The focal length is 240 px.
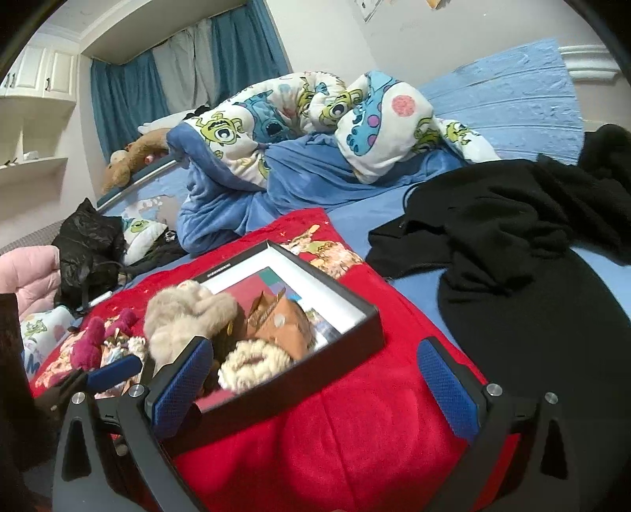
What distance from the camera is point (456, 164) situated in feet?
2.044

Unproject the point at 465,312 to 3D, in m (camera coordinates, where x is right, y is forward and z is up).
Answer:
(0.124, 0.170, -0.037)

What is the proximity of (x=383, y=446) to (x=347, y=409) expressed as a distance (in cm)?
3.8

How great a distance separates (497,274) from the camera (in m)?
0.162

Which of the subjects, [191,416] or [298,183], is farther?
[298,183]

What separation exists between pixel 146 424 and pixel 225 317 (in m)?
0.160

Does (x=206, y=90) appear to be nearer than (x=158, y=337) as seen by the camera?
No

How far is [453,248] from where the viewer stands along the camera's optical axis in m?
0.238

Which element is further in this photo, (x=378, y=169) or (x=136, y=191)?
(x=136, y=191)

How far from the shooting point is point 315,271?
0.856ft

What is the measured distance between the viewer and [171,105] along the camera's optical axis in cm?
141.1

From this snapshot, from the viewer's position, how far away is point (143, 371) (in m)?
0.180

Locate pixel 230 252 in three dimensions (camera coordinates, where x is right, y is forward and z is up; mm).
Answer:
(-224, 621, 41)

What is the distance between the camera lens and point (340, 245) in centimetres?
39.2

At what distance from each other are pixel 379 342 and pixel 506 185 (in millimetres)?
214

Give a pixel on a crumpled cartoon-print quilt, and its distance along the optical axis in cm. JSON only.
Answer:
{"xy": [300, 118], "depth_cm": 96.1}

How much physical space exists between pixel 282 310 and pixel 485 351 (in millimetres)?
150

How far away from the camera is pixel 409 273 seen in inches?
10.68
